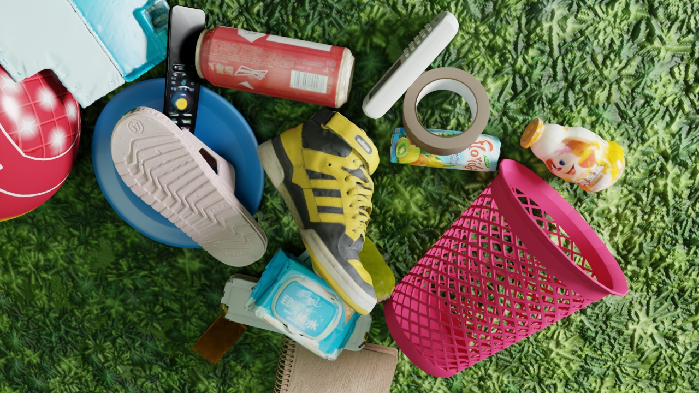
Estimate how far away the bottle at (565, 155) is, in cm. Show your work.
Opposite edges: (524, 129), (619, 177)
Real size across the line of sight ~ 12.1 cm
Apparent size = sqrt((619 - 524)**2 + (177 - 129)**2) = 106 px
Focal length ~ 500 px
Depth = focal length * real size / apparent size = 500 * 12.1 / 106 = 57.1 cm
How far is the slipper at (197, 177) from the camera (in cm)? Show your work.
Opposite edges: (115, 125), (266, 246)
Real size across the line of sight ~ 23.4 cm
Apparent size = sqrt((266 - 115)**2 + (246 - 125)**2) = 193 px
Depth = focal length * real size / apparent size = 500 * 23.4 / 193 = 60.6 cm
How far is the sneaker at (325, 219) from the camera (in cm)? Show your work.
Opposite edges: (283, 131), (372, 309)
Real size across the line of sight ~ 22.4 cm
Apparent size = sqrt((372 - 283)**2 + (309 - 131)**2) = 199 px
Depth = focal length * real size / apparent size = 500 * 22.4 / 199 = 56.3 cm
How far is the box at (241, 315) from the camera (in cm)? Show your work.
Opposite edges: (223, 293), (368, 332)
Real size across the line of sight ~ 20.9 cm
Apparent size = sqrt((368 - 223)**2 + (332 - 293)**2) = 150 px
Depth = focal length * real size / apparent size = 500 * 20.9 / 150 = 69.7 cm
